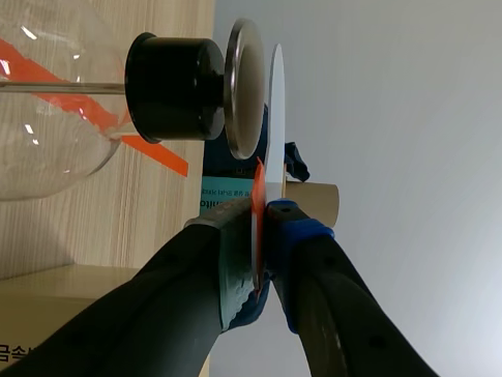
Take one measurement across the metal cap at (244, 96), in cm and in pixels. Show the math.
True span ≈ 4.7 cm
Endpoints: (244, 19), (244, 158)
Span in the image = 158 - 19 = 139 px
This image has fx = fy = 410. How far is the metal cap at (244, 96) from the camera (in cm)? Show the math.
Distance from the camera = focal length · true span / span in the image = 410 · 4.7 / 139 = 13.9 cm
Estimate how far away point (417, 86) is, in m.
1.017
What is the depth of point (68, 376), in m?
0.055
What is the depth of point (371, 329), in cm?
6.9
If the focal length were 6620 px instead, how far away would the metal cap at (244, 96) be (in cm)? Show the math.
Distance from the camera = focal length · true span / span in the image = 6620 · 4.7 / 139 = 223.8 cm
